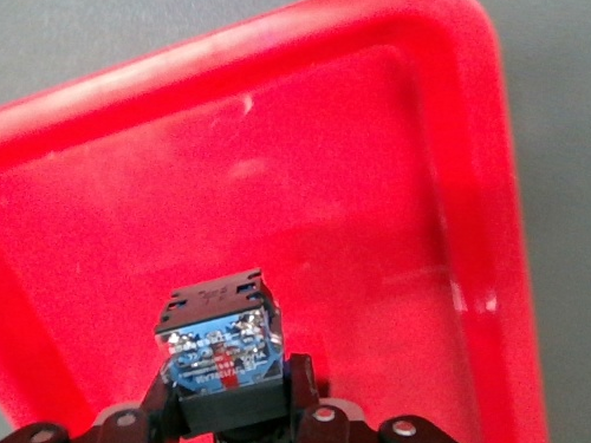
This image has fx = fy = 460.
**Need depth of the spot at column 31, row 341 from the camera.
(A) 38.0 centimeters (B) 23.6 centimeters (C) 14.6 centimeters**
(B)

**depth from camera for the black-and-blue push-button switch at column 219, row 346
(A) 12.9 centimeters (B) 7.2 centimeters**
(A)

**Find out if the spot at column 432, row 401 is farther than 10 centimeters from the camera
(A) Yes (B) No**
(A)

